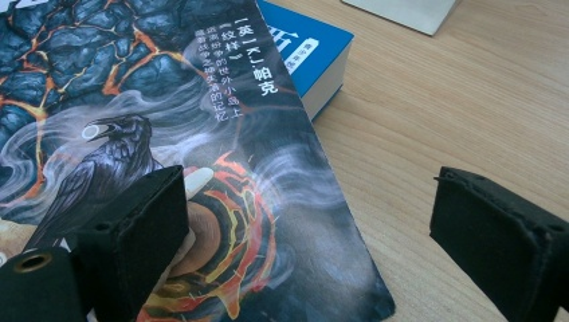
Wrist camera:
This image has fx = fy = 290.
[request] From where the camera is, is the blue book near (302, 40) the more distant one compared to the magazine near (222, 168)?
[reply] Yep
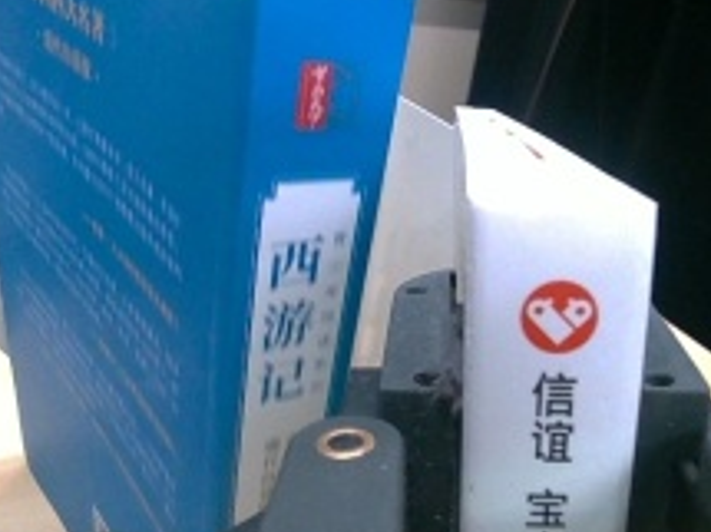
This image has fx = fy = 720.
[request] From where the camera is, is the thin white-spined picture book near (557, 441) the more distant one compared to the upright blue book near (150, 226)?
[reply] Nope
